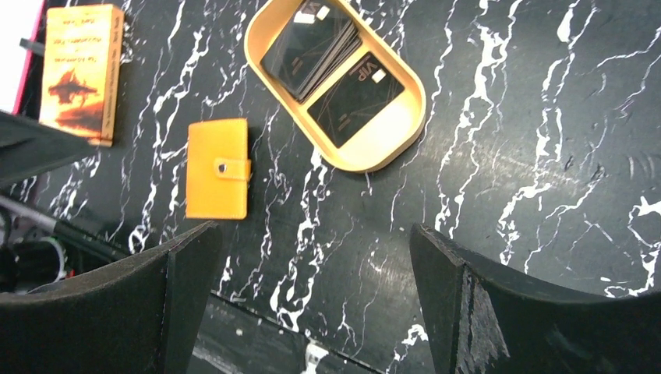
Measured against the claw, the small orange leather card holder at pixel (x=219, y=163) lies left.
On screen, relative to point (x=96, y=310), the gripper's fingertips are higher.
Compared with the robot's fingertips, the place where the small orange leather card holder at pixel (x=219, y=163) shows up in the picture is higher.
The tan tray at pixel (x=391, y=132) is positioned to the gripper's right.
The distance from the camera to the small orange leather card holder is 354 millimetres.
